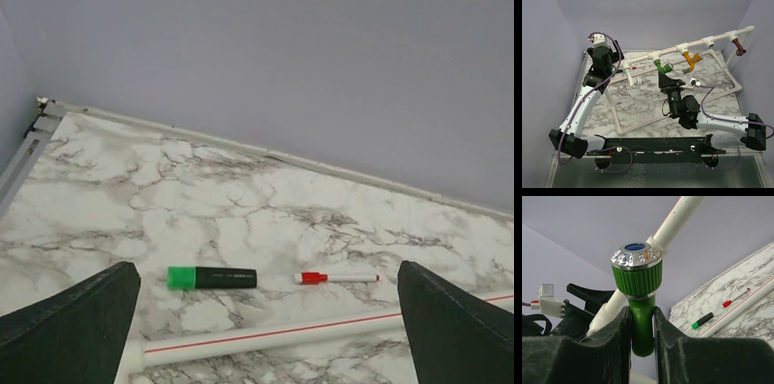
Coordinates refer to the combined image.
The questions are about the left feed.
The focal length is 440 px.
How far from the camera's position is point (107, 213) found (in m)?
0.557

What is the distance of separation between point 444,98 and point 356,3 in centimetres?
16.2

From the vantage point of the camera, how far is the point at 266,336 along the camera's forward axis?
467 mm

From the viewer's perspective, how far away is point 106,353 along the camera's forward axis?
0.412 ft

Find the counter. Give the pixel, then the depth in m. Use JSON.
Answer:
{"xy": [262, 201], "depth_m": 0.601}

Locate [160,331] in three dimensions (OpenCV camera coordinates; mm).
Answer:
(-106, 154, 481)

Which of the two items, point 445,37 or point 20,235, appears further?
point 20,235

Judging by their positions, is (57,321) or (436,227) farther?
(436,227)

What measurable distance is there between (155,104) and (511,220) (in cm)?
55.9

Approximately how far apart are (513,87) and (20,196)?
600mm

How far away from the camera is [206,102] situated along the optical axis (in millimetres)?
613

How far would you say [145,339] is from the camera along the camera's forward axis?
18.67 inches

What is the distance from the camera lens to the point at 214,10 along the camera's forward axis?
49.9 cm

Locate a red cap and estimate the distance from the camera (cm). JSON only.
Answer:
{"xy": [312, 277], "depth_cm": 53.3}

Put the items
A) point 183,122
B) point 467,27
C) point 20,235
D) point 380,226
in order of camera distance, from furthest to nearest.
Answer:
point 183,122
point 380,226
point 20,235
point 467,27

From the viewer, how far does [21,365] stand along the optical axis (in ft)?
0.287

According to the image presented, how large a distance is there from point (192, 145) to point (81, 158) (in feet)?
0.489

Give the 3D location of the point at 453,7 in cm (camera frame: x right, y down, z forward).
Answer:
(19.5, -18.5, 43.1)

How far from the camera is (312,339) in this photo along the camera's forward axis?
0.480 metres
